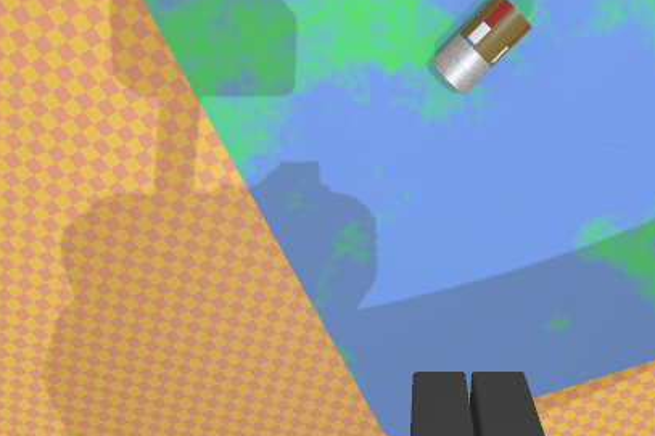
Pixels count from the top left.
Q: Pick whichever of the battery at (481, 44) and the spot at pixel (641, 348) is closer to the fingertips. Answer in a sentence.
A: Between the battery at (481, 44) and the spot at pixel (641, 348), my fingertips are closest to the battery at (481, 44).
Q: Is the gripper lined up with the spot at pixel (436, 52) to within 0.03 m?
A: Yes.
Q: Give the distance from the end effector fingertips to the spot at pixel (105, 148). Answer in m. Answer in a sentence.
A: Right now, the spot at pixel (105, 148) is 0.337 m from the gripper tips.
Q: Is the spot at pixel (436, 52) beyond where the jaws end up after a 0.21 m advance along their pointing direction?
A: Yes.
